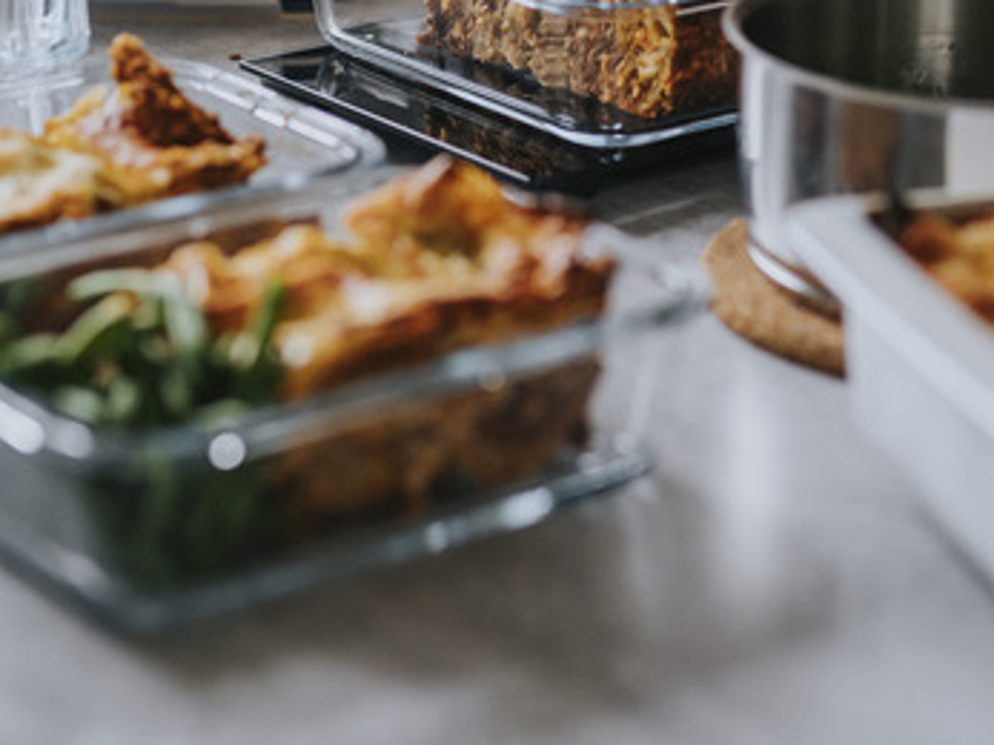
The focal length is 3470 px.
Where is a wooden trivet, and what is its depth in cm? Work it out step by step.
Location: (769, 308)
Edges: (706, 247), (840, 373)
Span in pixels = √((840 - 706)² + (373 - 247)²) = 184 px
True span ≈ 5.5 cm
Distance = focal length · true span / span in pixels = 3470 · 5.5 / 184 = 103.7 cm
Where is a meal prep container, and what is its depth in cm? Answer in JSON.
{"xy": [222, 468], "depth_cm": 84.5}
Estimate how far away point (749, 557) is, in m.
0.909
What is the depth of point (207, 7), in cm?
135.3
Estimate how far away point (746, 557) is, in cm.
90.8
